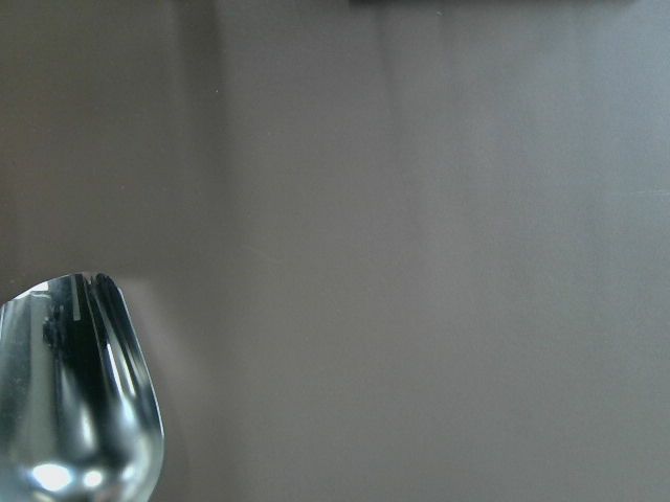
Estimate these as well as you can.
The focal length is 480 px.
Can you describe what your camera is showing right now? A shiny, curved metal object pokes in at the lower left over a plain grey surface, with a dark edge showing at the top.
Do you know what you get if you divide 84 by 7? 84 divided by 7 is 12.
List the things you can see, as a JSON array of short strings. ["shiny curved metal object", "plain grey surface", "dark edge at the top"]
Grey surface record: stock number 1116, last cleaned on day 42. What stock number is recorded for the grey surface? Stock number 1116
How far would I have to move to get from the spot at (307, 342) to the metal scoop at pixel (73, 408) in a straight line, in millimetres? roughly 138 mm
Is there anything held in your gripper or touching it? I can't see my gripper clearly holding or touching anything, though the shiny metal piece at the lower left may be part of it or held by it.
